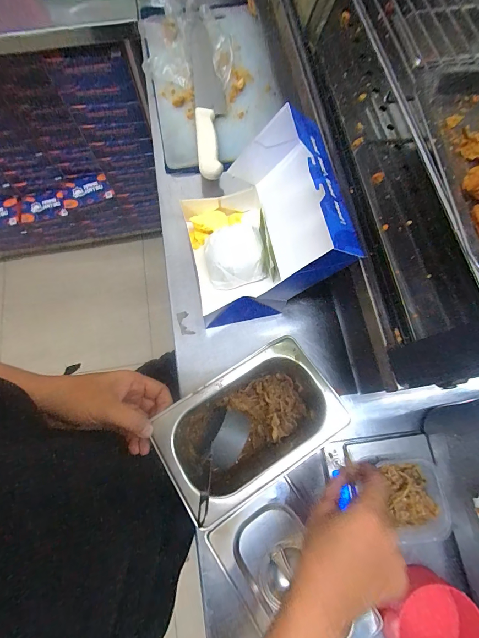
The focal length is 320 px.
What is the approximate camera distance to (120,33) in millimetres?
629

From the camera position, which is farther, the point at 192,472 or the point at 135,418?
the point at 192,472

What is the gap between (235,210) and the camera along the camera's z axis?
469mm

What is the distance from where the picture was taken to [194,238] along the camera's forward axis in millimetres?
474

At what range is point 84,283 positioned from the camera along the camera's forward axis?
4.834 feet

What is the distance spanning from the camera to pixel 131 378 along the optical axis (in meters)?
0.319

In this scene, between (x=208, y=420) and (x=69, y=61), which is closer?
(x=208, y=420)

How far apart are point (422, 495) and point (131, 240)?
1.350m

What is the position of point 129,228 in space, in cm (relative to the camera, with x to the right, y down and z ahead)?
(-45.2, -37.1, 129.1)

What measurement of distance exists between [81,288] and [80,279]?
4.4cm

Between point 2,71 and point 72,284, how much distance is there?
0.882 metres

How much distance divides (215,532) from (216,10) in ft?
2.734

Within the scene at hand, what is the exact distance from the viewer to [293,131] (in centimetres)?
36.4

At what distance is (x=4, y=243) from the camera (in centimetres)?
122.6

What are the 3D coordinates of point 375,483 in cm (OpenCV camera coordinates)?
(12.0, 14.6, 27.9)

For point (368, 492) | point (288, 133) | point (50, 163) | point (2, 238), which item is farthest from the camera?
point (2, 238)

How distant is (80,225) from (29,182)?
20.6 centimetres

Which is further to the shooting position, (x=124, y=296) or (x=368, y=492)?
(x=124, y=296)

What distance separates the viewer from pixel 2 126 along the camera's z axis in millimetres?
907

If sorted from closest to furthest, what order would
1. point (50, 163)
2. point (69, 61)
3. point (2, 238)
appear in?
point (69, 61) → point (50, 163) → point (2, 238)

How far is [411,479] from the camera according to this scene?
1.078 feet

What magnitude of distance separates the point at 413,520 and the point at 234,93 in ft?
2.198

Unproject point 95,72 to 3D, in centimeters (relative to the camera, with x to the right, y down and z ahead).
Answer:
(-33.1, -56.7, 72.5)
